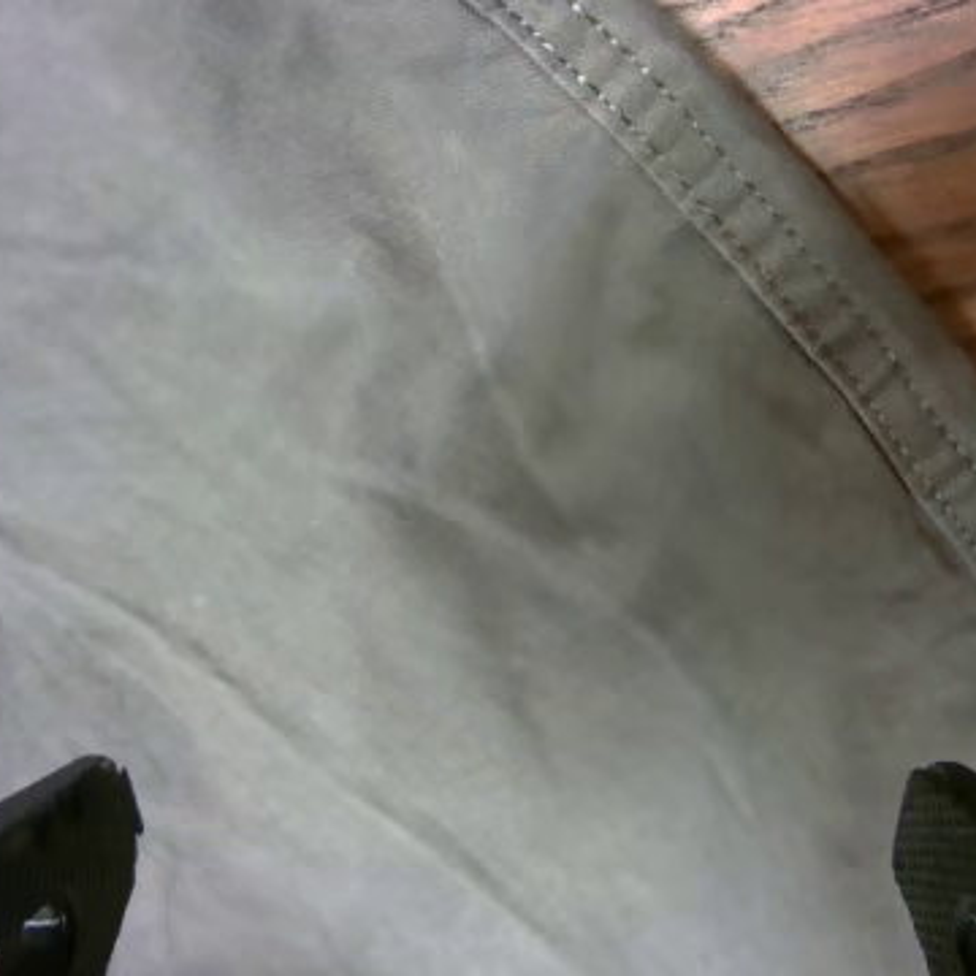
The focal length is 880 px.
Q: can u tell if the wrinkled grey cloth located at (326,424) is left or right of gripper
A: Easy: left.
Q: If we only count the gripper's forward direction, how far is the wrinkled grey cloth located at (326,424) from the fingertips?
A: About 0.092 m.
